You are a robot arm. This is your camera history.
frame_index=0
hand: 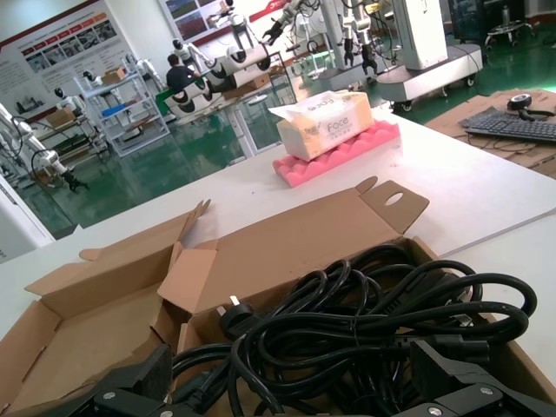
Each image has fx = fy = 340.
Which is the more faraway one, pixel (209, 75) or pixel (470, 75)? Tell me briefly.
Pixel (470, 75) is further away.
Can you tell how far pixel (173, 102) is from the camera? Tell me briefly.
Estimated at 203.9cm.
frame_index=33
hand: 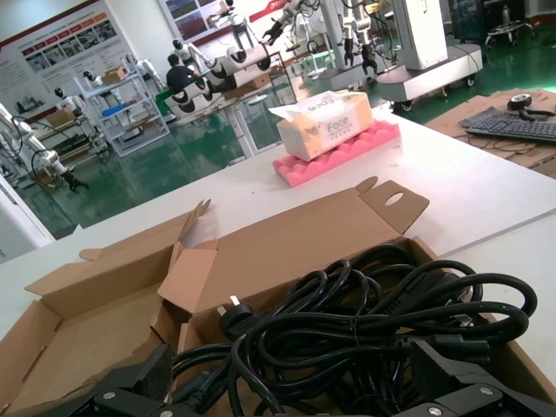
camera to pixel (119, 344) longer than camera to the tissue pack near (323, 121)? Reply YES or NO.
NO
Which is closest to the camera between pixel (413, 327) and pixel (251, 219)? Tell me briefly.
Looks like pixel (413, 327).
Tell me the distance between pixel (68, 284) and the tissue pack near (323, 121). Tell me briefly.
Somewhere around 50.1cm.
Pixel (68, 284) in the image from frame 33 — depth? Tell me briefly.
Pixel (68, 284) in the image from frame 33 sits about 54.0cm away.
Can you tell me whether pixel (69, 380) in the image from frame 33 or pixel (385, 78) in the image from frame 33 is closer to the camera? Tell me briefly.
Pixel (69, 380) in the image from frame 33, I think.
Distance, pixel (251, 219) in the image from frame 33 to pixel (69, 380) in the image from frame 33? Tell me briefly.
It's about 32.9cm.
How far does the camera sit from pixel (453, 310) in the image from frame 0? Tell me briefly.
Roughly 21.4cm.
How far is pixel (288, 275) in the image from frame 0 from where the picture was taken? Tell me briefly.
It's about 34.8cm away.
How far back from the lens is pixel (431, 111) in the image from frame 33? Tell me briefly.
Depth: 229.4cm.
